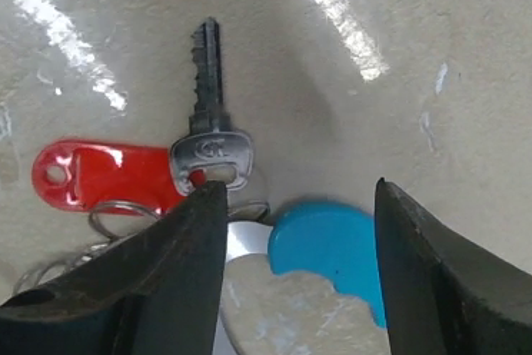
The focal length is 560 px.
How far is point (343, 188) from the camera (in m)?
0.183
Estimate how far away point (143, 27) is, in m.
0.152
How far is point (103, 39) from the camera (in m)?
0.151
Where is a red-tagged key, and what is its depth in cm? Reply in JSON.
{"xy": [79, 173], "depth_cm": 16.4}
